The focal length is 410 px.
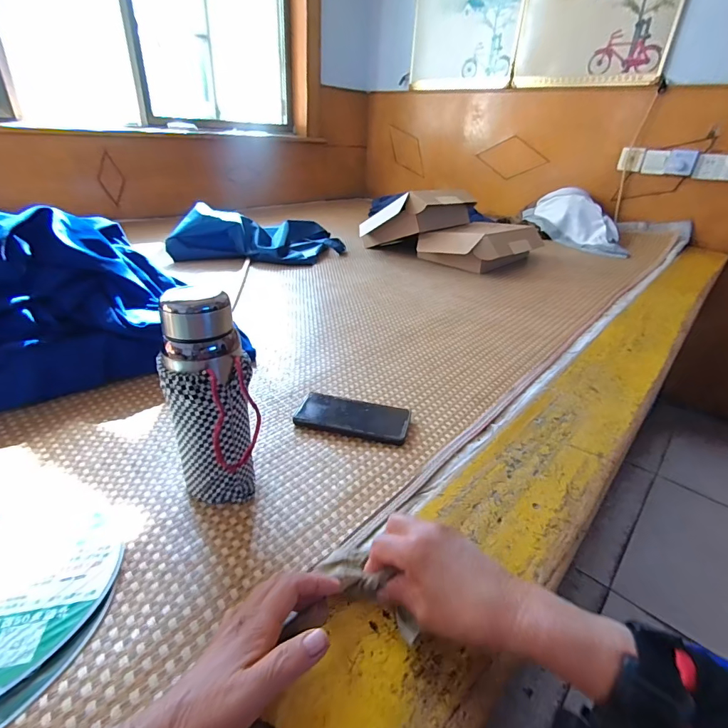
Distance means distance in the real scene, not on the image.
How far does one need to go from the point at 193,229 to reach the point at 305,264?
364mm

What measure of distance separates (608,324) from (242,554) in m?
0.880

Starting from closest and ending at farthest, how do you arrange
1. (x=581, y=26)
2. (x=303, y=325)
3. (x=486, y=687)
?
(x=486, y=687) < (x=303, y=325) < (x=581, y=26)

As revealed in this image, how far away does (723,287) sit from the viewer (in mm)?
1767

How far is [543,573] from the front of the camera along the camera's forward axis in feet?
1.223

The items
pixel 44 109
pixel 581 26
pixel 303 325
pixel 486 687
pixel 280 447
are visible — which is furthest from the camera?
pixel 581 26

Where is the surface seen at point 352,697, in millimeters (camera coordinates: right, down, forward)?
(-8, 232, 283)

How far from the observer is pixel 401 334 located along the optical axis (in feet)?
2.884

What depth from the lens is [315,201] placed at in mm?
2437

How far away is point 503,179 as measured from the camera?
210.1cm

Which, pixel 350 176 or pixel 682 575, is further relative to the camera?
pixel 350 176

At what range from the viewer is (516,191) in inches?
82.59

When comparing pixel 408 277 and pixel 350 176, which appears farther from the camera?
pixel 350 176

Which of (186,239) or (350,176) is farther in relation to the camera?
(350,176)

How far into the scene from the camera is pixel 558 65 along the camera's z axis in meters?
1.815

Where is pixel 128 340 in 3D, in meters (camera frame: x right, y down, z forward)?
(-0.370, -0.036, 0.642)

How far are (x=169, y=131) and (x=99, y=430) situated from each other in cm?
170.0

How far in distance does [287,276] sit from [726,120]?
1.796 m

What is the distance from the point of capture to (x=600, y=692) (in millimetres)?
237

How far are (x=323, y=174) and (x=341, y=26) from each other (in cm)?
75.4

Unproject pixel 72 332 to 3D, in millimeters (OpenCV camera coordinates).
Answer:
(-428, -46, 599)

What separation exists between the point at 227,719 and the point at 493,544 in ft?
0.864

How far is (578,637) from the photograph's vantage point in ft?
0.820
